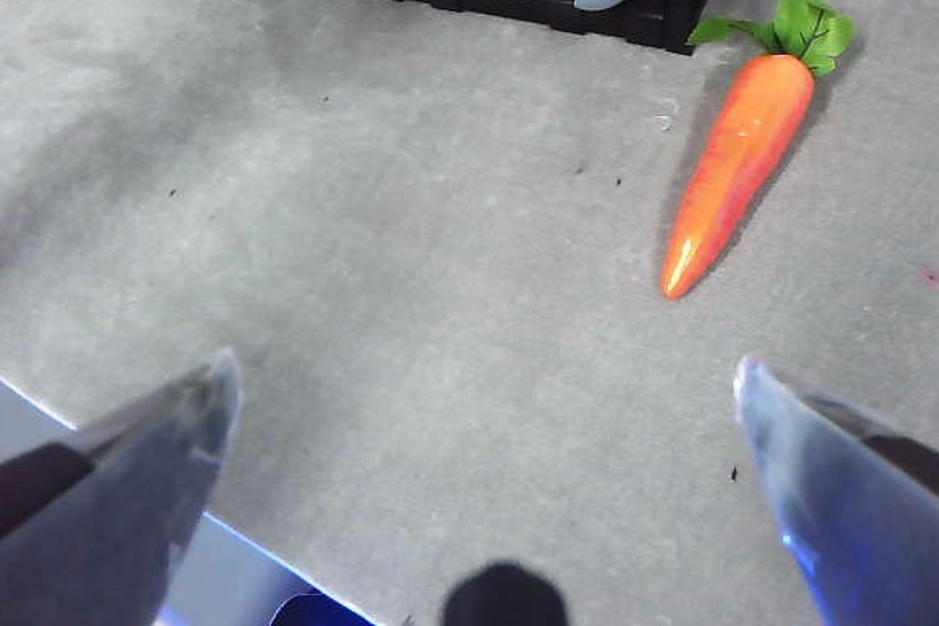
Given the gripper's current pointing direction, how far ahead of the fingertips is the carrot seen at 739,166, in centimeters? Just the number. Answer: 23.7
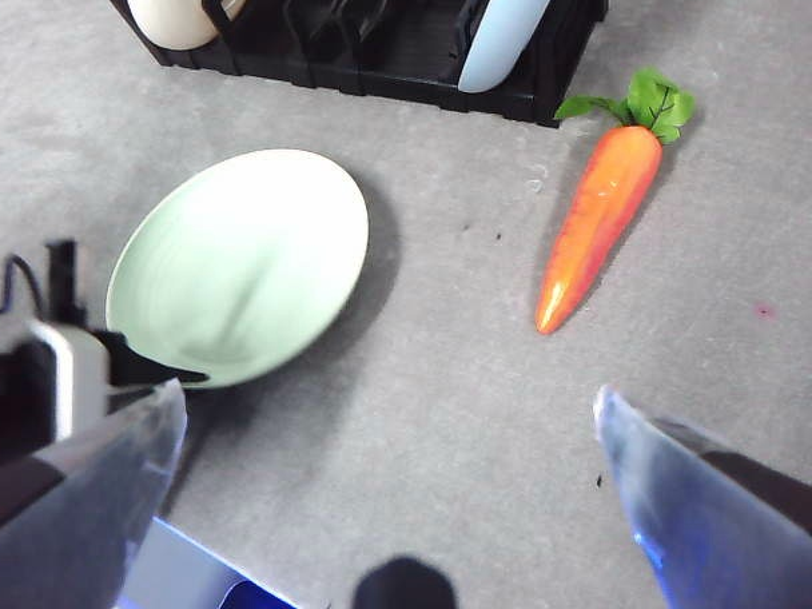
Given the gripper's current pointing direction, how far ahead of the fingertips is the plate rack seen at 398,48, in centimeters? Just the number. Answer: 41.8
